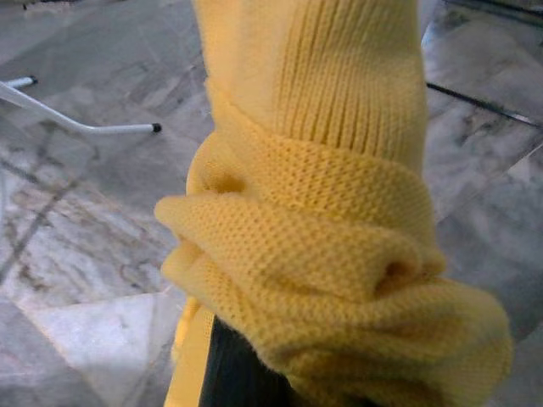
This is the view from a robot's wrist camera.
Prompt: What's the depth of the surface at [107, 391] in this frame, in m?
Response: 0.664 m.

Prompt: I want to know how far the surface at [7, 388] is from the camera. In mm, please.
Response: 663 mm.

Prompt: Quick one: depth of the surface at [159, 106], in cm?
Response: 111.9 cm.

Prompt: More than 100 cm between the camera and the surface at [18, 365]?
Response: No.

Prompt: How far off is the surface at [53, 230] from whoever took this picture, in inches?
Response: 33.7 in.

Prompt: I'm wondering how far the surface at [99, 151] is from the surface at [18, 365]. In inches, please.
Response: 22.8 in.

